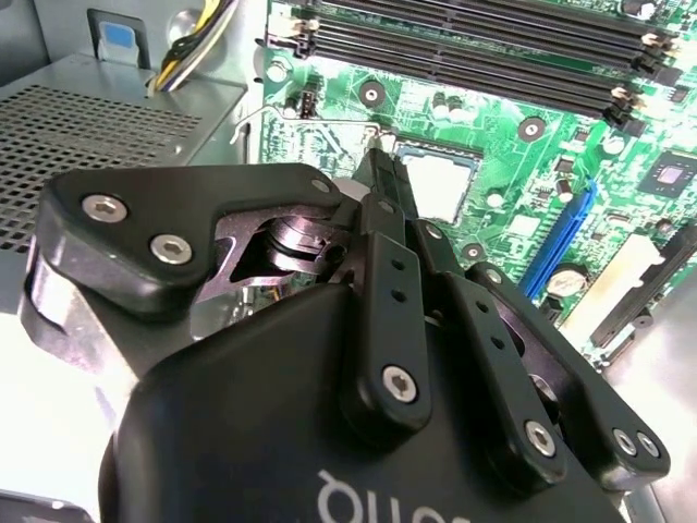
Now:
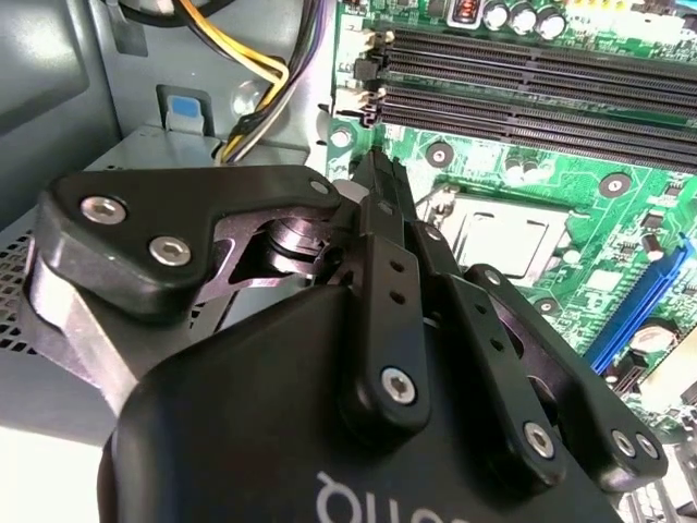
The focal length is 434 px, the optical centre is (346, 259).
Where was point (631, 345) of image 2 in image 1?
[548, 290]
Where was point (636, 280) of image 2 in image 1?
[552, 225]
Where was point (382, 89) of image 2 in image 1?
[315, 21]
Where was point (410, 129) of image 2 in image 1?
[343, 64]
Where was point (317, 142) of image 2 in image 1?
[254, 79]
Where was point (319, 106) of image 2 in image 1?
[256, 41]
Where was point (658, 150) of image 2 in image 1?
[569, 94]
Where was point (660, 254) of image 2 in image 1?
[570, 196]
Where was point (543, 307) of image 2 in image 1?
[471, 253]
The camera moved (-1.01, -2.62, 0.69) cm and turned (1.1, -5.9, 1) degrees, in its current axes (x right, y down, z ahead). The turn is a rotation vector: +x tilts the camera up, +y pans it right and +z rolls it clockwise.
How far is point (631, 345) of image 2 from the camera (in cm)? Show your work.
Same point in image 1: (548, 290)
Lens distortion: small
With the camera's turn undone = (548, 290) rotated by (-1.1, 5.9, -1) degrees = (606, 296)
Disparity in y = 296 - 345 = -49 px
Pixels from centre = 296 - 259 = 37 px
Depth = (focal length * move down - pixels from centre * move ahead) / disparity = (434 * (-2.62) - 37 * 0.69) / (-49) = (-1137.08 - 25.53) / (-49) = -1162.61 / (-49) = 23.7 cm
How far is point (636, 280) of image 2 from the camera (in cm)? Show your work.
Same point in image 1: (552, 225)
Lens distortion: small
With the camera's turn undone = (552, 225) rotated by (-1.1, 5.9, -1) degrees = (609, 227)
Disparity in y = 227 - 280 = -53 px
Pixels from centre = 227 - 259 = -32 px
Depth = (focal length * move down - pixels from centre * move ahead) / disparity = (434 * (-2.62) - (-32) * 0.69) / (-53) = (-1137.08 - (-22.08)) / (-53) = -1115 / (-53) = 21.0 cm
